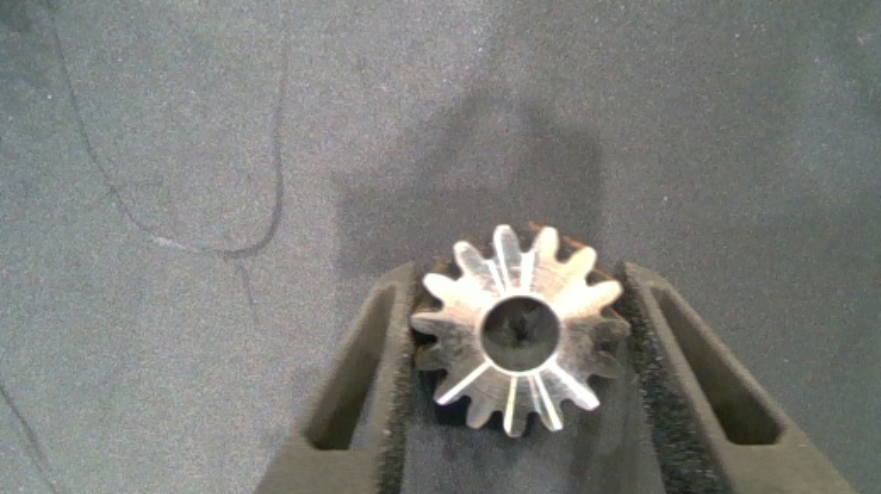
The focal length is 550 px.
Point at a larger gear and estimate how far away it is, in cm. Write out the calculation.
Position in the image: (525, 323)
Endpoints: (507, 227), (531, 412)
Span in the image = √((531 - 507)² + (412 - 227)²) = 187 px
Actual span ≈ 3.6 cm
Depth = focal length × actual span / span in the image = 550 × 3.6 / 187 = 10.6 cm
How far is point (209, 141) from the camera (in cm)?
12.3
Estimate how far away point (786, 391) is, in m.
0.134
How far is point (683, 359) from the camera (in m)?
0.090
